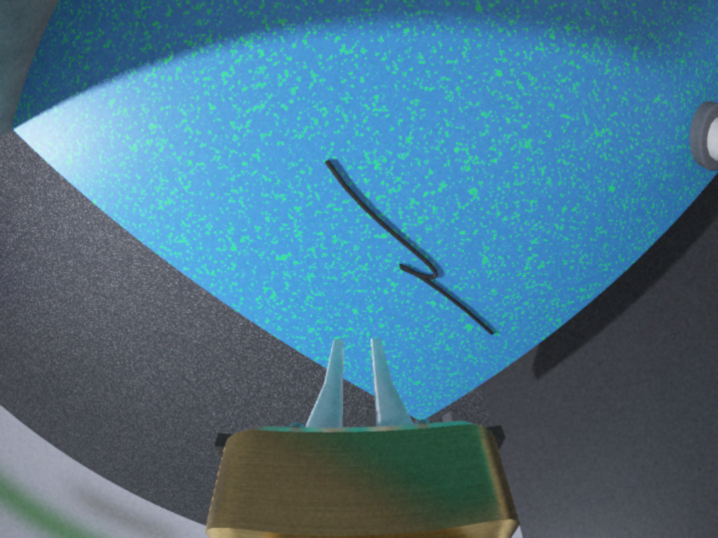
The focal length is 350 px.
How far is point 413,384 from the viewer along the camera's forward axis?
1.515ft

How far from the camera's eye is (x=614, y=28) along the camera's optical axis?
22.3cm

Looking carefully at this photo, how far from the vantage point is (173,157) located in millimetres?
299

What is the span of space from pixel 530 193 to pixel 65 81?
1.673 feet

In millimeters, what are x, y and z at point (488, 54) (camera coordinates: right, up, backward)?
(113, 189, -253)

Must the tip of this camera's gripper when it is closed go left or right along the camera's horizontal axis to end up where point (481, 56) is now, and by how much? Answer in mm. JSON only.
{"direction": "right", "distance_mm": 108}

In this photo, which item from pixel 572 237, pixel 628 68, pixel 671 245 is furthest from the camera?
pixel 671 245

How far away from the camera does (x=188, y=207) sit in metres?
0.327

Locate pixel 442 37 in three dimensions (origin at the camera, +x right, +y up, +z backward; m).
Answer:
(0.071, 0.197, -0.248)

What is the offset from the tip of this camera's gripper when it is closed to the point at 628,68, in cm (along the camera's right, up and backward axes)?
(27.9, 23.8, -9.8)

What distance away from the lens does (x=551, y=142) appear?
0.293 m

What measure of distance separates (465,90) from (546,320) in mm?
303

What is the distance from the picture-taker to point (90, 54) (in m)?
0.233

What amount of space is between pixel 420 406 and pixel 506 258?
263mm

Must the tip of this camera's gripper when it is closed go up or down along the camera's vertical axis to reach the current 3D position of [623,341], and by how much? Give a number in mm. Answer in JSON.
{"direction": "down", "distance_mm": 117}

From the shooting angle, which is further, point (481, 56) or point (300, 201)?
point (300, 201)

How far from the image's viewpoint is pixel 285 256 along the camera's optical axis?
0.358 m

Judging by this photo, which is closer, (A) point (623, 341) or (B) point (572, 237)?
(B) point (572, 237)

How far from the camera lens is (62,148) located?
281 millimetres

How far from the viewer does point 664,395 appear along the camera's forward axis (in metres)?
0.428

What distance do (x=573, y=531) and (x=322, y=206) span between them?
663 mm

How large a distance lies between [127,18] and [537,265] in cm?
50.5

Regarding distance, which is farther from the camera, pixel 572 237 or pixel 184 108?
pixel 572 237

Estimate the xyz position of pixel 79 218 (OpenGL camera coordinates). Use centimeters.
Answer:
(-124.5, 22.4, -120.2)

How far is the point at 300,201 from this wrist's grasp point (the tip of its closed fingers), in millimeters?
213

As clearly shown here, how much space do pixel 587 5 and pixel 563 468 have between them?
71.4 cm

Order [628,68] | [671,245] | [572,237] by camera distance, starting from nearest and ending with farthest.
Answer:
[628,68] < [572,237] < [671,245]
